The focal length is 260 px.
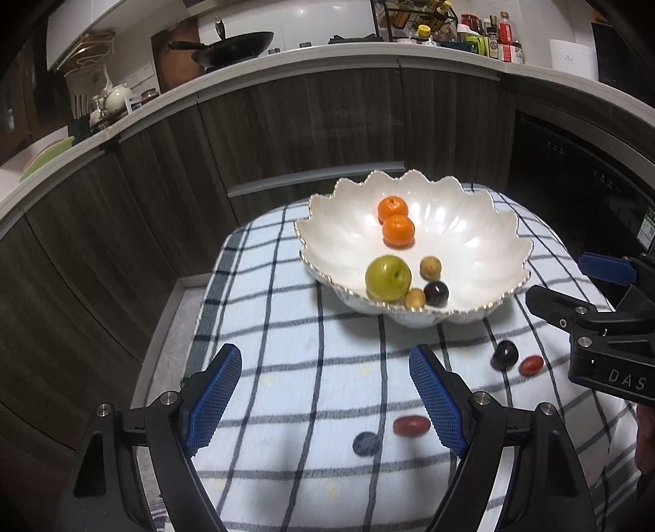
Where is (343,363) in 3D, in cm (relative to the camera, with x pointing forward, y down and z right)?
(22.4, 9.0, 1.5)

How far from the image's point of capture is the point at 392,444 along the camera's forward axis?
159mm

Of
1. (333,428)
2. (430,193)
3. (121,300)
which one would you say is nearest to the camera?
(333,428)

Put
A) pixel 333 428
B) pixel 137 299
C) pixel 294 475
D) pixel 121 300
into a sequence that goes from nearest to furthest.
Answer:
pixel 294 475, pixel 333 428, pixel 121 300, pixel 137 299

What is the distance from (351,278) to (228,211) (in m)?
0.663

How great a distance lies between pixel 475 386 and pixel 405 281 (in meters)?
0.123

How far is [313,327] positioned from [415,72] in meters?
0.720

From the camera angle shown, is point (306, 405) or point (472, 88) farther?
point (472, 88)

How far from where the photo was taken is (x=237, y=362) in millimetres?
104

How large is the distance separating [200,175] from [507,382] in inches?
34.72

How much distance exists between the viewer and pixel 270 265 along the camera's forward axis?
1.119 ft

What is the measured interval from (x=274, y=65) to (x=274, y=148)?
9.99 inches

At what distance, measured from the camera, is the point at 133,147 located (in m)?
0.599

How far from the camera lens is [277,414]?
0.622 feet

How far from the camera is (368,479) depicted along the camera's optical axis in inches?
5.47

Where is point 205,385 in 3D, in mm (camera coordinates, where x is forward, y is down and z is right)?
(76, 42, -43)

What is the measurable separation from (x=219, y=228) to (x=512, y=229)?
864 millimetres

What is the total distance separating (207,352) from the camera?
243mm

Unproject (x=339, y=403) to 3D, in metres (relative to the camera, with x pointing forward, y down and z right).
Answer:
(0.194, 0.116, 0.011)

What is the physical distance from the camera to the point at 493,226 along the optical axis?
0.289 meters

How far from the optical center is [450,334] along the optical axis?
22.8 centimetres

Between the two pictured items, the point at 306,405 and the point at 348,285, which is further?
the point at 348,285

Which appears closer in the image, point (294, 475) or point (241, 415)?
point (294, 475)
